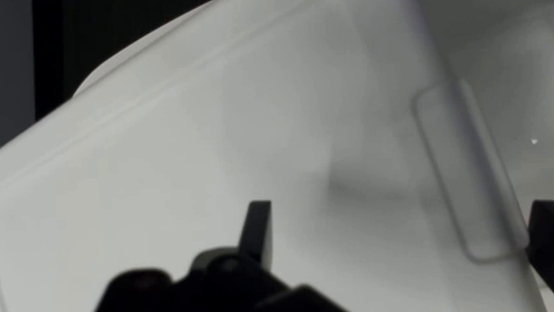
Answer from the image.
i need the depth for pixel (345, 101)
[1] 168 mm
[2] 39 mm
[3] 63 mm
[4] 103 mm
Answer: 1
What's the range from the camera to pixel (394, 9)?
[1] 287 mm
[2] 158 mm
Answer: 2
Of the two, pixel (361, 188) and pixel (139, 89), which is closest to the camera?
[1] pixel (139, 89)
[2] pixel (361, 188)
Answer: 2
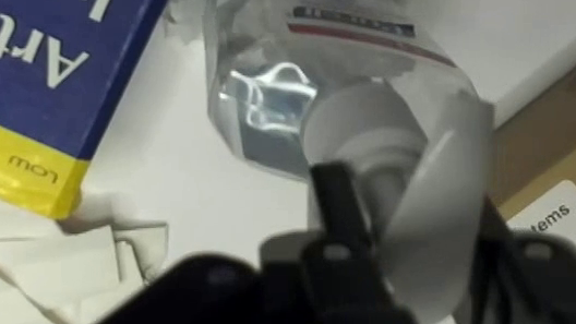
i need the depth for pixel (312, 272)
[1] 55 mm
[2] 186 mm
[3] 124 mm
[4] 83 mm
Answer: 3
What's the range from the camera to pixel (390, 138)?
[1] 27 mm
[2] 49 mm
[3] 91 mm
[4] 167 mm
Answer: 4
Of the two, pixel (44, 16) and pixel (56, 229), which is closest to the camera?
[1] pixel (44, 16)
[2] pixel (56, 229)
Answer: 1
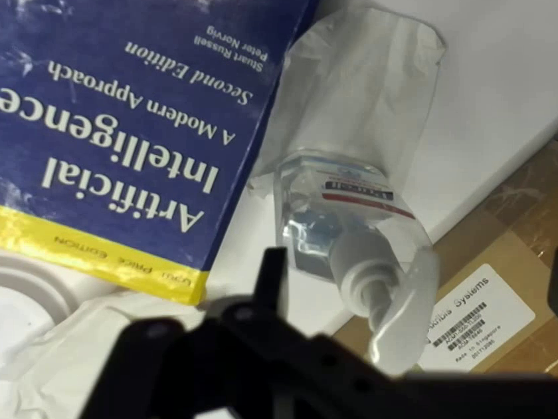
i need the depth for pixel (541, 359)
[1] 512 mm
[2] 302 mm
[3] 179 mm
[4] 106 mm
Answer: 2
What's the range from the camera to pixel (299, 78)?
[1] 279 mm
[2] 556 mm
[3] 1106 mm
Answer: 1
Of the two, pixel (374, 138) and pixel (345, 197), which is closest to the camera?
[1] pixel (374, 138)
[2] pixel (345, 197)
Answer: 2
